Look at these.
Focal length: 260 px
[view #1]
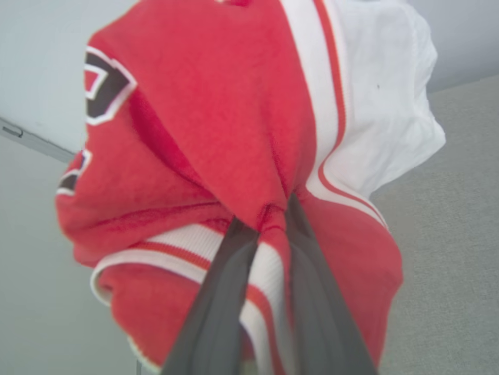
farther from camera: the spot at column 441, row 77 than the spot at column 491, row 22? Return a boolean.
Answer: True
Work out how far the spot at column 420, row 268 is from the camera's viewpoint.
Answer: Approx. 28.4 centimeters
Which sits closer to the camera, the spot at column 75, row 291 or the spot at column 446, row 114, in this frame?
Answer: The spot at column 446, row 114
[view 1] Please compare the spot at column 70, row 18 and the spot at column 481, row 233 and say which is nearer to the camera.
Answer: The spot at column 481, row 233
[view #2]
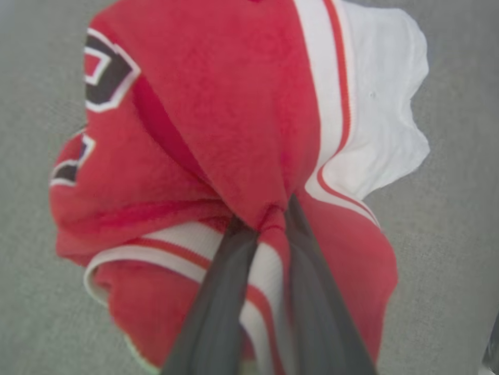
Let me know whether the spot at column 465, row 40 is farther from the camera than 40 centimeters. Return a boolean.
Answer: False
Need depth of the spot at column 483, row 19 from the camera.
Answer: Approx. 21.2 centimeters
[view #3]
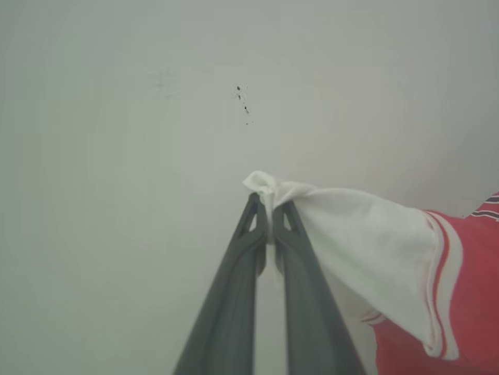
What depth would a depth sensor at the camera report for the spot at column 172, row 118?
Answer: Approx. 31.9 centimeters
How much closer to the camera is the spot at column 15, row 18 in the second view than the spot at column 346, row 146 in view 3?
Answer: 13.6 centimeters
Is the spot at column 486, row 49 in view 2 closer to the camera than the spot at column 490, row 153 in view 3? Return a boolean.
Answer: True
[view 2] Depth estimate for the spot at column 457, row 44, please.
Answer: Approx. 20.7 centimeters
